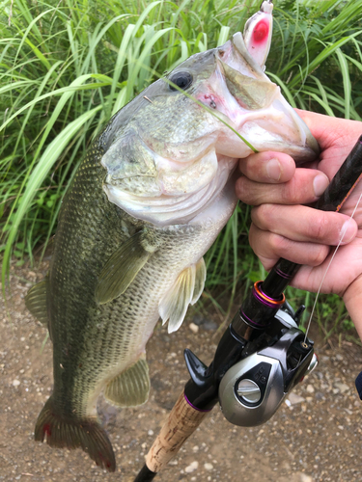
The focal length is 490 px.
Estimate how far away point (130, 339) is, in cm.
43.8
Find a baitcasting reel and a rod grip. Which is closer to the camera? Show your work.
Baitcasting reel: at (266, 375), depth ~ 36.2 cm
Rod grip: at (174, 434), depth ~ 44.8 cm
Compare the depths: 36.2 < 44.8
Closer: baitcasting reel
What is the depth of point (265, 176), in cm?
34.4
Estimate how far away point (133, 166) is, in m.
0.356
